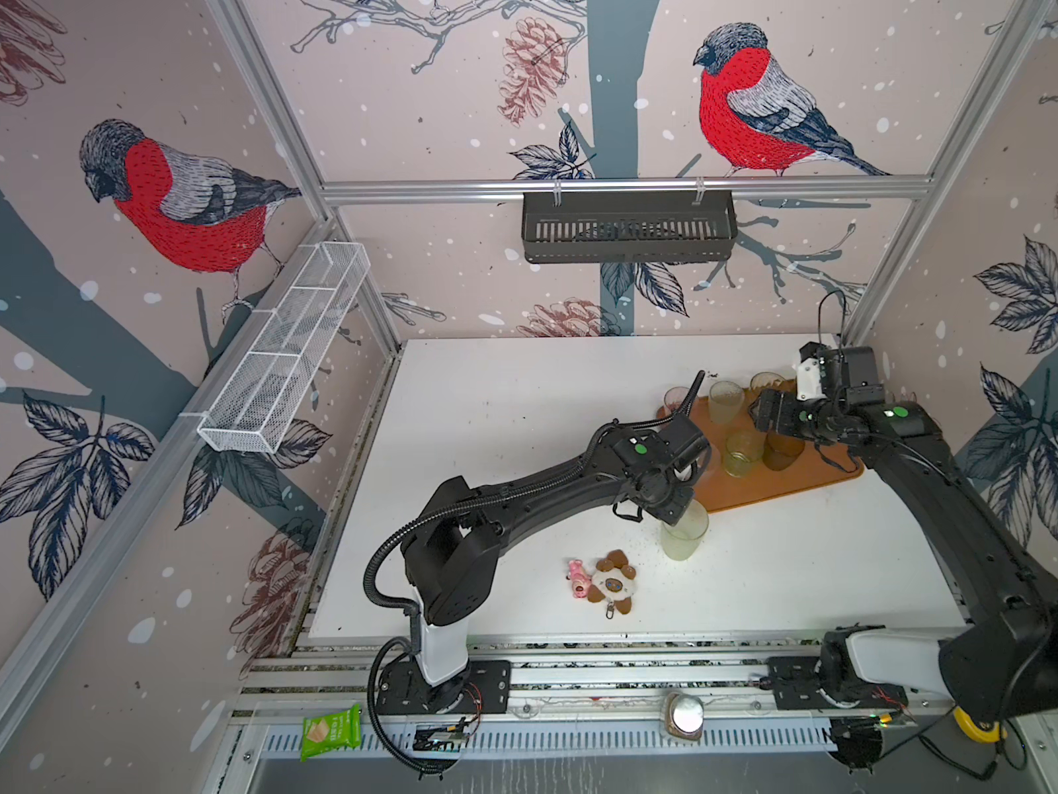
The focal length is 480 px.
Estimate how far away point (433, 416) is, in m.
1.09
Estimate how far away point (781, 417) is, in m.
0.71
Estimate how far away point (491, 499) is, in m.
0.49
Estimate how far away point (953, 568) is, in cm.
50.1
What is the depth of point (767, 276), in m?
1.14
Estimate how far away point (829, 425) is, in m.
0.64
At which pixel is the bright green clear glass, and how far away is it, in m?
(743, 451), 0.993 m
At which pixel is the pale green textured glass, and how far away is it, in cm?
(725, 397), 105.8 cm
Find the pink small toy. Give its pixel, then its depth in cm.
(580, 580), 81.4 cm
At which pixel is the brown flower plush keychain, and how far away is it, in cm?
(613, 577), 82.6 cm
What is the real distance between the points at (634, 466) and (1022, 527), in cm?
66.5
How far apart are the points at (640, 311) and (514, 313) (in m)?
0.32
